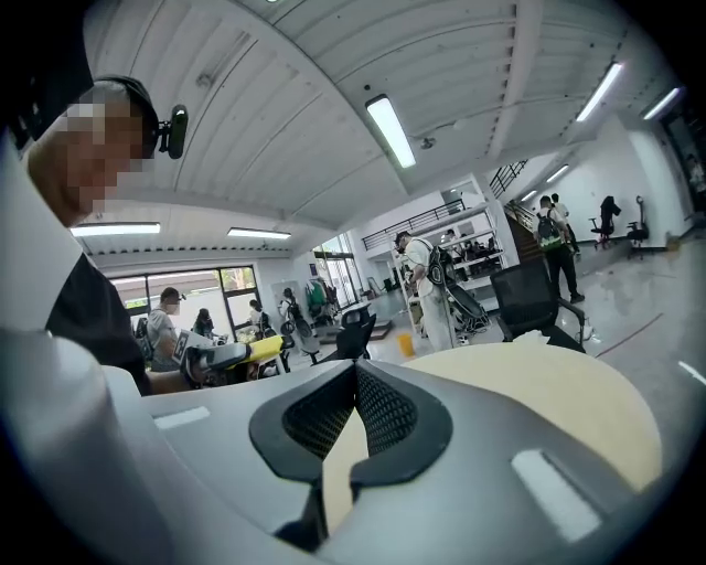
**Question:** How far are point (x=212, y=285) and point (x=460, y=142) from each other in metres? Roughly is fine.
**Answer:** 5.6 meters.

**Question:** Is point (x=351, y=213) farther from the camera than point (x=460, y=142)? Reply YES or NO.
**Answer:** YES.

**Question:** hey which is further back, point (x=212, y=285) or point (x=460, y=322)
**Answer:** Point (x=212, y=285).

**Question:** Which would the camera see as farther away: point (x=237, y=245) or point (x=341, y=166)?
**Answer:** Point (x=237, y=245).

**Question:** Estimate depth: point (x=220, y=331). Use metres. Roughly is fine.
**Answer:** 3.0 meters.

